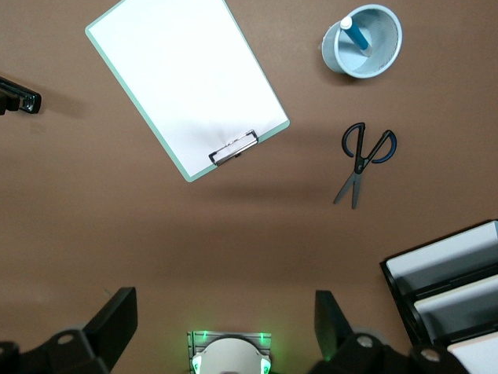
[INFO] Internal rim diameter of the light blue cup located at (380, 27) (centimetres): 8 centimeters
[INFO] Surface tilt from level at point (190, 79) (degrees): 0°
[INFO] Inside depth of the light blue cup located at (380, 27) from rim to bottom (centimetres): 9 centimeters
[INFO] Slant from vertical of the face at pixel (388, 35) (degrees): 2°
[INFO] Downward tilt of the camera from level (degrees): 71°
